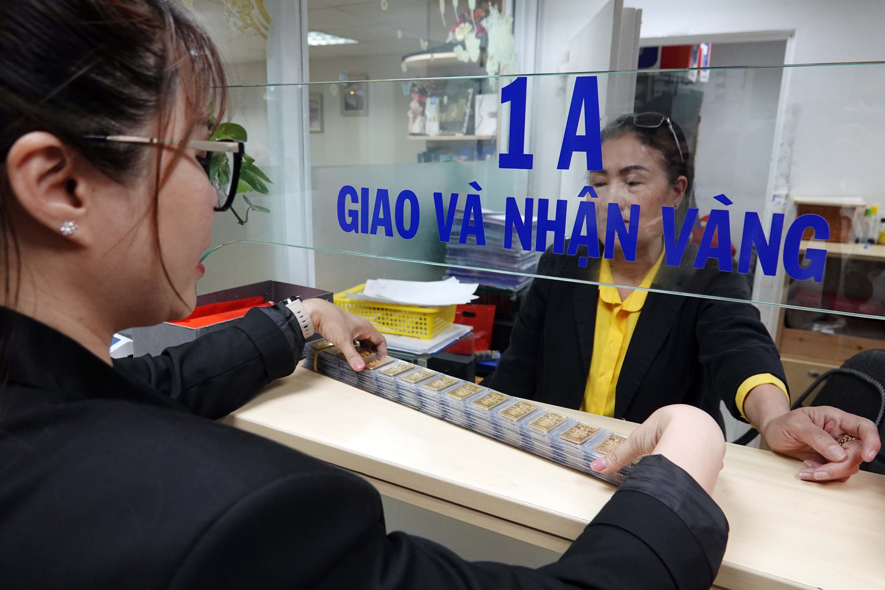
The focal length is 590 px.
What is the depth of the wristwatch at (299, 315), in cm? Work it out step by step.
Opposite edges: (287, 298), (312, 335)
True size ≈ 6.6 cm
Size in the image = √((312 − 287)² + (335 − 298)²) = 45 px
Distance from the camera = focal length × true size / size in the image = 590 × 6.6 / 45 = 86.5 cm
